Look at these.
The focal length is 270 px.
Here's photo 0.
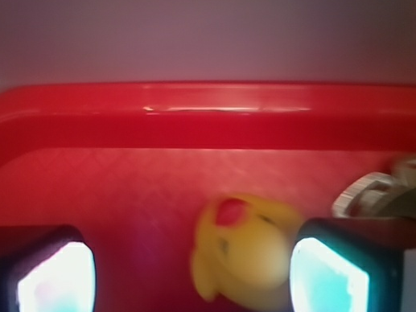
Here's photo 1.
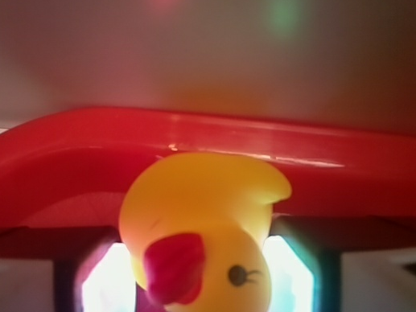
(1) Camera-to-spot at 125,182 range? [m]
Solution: 0.073 m.
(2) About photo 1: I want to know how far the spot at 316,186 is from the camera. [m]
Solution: 0.067 m.
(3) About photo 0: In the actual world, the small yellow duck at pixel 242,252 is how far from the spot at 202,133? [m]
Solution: 0.042 m.
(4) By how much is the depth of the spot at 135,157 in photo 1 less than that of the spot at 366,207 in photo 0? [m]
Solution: 0.024 m.
